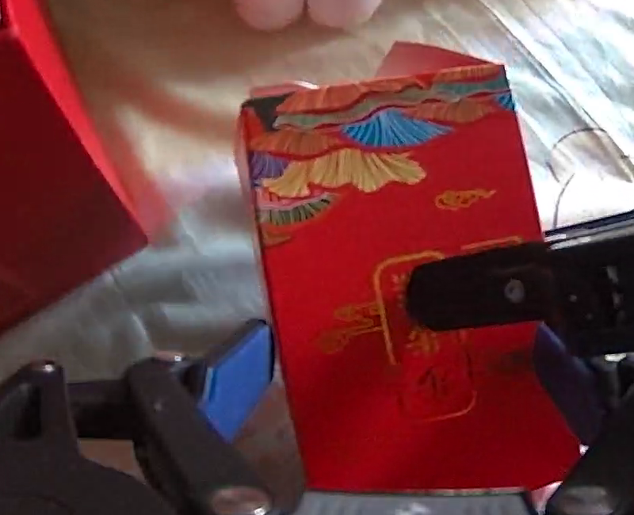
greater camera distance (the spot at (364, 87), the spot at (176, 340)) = the spot at (176, 340)
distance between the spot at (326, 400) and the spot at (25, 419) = 8.1 cm
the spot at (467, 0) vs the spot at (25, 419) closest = the spot at (25, 419)
